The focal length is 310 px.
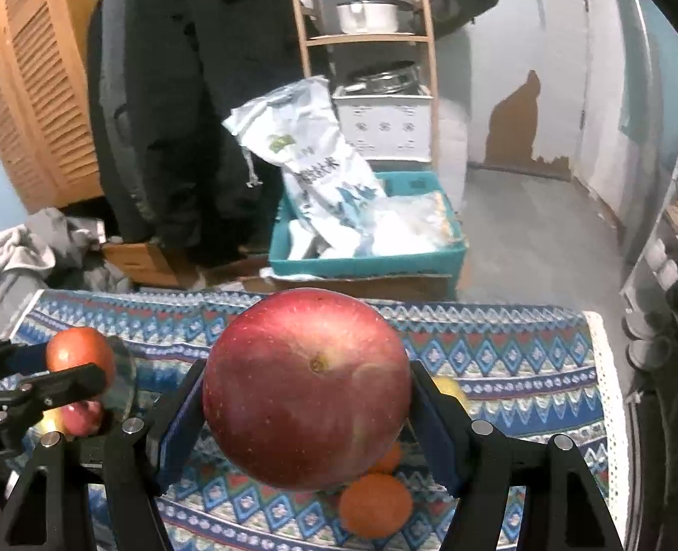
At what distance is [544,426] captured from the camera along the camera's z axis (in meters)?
0.270

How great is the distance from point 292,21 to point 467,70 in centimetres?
56.0

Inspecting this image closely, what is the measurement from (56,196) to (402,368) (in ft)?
4.021

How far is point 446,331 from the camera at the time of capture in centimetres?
36.9

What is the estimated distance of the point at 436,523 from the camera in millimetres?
223

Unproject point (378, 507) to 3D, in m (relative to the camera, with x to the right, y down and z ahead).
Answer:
(0.039, 0.194, 0.205)

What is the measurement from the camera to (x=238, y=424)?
2.98 inches

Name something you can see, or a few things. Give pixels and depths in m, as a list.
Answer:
- apple [307,392]: 0.078 m

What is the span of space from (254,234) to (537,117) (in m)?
1.468

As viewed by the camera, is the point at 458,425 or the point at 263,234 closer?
the point at 458,425

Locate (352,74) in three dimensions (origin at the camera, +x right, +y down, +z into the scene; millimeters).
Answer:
(51, -559, 727)

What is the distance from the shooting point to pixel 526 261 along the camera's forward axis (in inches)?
37.54

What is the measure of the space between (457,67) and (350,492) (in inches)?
42.36

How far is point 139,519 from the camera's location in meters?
0.037

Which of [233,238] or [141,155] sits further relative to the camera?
[233,238]

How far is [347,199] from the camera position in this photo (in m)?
0.562

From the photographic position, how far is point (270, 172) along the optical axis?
1.907 feet

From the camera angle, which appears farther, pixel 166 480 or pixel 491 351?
pixel 491 351
